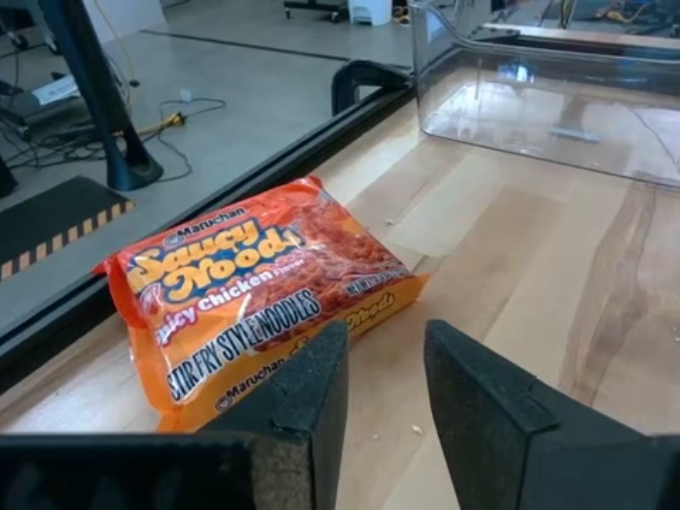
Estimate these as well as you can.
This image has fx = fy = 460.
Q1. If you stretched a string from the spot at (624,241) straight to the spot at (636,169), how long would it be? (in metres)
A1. about 0.08 m

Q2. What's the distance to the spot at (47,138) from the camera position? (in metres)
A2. about 2.50 m

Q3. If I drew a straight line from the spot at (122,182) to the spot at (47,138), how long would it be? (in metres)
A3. about 0.83 m

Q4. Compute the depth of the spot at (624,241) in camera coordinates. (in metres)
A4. about 0.27 m

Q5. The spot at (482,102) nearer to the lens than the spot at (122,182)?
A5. yes

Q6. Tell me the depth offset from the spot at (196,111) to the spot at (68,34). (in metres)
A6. about -1.00 m

